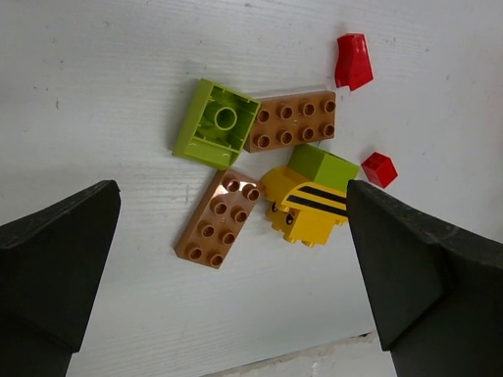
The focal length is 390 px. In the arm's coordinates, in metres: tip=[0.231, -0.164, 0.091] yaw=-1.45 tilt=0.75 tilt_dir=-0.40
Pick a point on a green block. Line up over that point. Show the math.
Green block: at (221, 115)
Where the gripper would land: (182, 149)
Offset right in the picture: about 0.023 m
Offset up in the picture: about 0.017 m
Picture right, in the arm's axes = (cos(yaw), sin(yaw)) = (cos(-1.45), sin(-1.45)) = (0.121, -0.993)
Picture up, in the arm's axes = (-sin(yaw), cos(yaw)) = (0.993, 0.121)
Move = offset right * picture right + offset up * picture up = 0.023 * (0.121, -0.993) + 0.017 * (0.993, 0.121) = (0.020, -0.021) m
Goal = tip + move = (0.231, -0.164) + (0.020, -0.021) = (0.251, -0.185) m
Distance to move = sqrt(0.020^2 + (-0.021)^2) = 0.029 m
Lined up before the move (within 0.02 m)? 0.029 >= 0.02, so no
